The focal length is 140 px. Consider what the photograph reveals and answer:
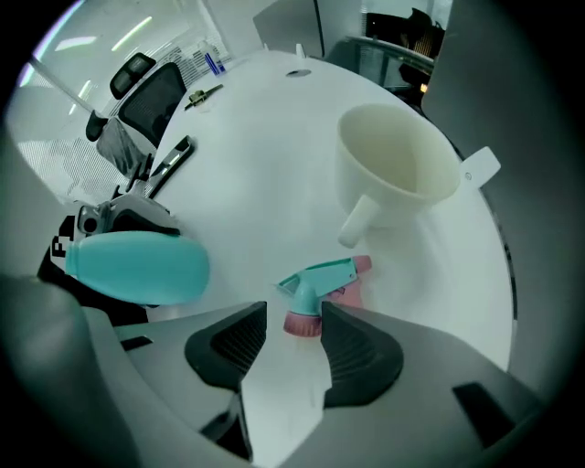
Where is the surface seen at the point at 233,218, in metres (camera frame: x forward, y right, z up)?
(0.164, -0.075, 0.022)

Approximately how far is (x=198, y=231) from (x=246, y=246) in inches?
3.32

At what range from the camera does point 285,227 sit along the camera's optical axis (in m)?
0.146

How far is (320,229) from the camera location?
13.7 cm

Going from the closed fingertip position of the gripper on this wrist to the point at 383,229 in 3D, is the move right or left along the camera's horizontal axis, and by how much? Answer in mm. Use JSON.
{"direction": "right", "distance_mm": 97}

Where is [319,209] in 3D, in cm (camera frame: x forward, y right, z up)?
(14.2, 2.7, 2.7)

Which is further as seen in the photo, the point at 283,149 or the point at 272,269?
the point at 283,149

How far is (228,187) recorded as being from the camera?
0.581ft

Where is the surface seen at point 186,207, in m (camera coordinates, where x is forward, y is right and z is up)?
(0.189, -0.174, 0.045)

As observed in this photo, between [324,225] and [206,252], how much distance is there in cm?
15.1

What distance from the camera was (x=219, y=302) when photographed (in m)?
0.146

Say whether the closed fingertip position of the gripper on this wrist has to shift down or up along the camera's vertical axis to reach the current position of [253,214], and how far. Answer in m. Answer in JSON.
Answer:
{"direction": "up", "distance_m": 0.079}

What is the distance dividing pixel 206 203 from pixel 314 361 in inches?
9.48

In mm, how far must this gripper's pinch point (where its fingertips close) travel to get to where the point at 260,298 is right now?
44

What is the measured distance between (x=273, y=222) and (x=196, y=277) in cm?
11.3

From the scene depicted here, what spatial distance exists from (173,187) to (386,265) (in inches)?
14.07

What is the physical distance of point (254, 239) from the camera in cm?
15.1

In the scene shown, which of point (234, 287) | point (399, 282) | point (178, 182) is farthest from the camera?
point (178, 182)

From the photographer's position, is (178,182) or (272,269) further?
(178,182)

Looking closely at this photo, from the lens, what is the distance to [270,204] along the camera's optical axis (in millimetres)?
156

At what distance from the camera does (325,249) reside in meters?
0.131

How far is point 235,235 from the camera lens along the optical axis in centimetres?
15.8

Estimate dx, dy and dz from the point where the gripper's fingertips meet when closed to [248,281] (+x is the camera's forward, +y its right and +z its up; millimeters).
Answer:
(37, -43, 2)

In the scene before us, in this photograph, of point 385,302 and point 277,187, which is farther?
point 277,187

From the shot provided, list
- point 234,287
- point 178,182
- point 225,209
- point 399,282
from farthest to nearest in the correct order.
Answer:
point 178,182, point 225,209, point 234,287, point 399,282

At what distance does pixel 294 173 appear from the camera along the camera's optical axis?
0.520 feet

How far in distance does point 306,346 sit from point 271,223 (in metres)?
0.135
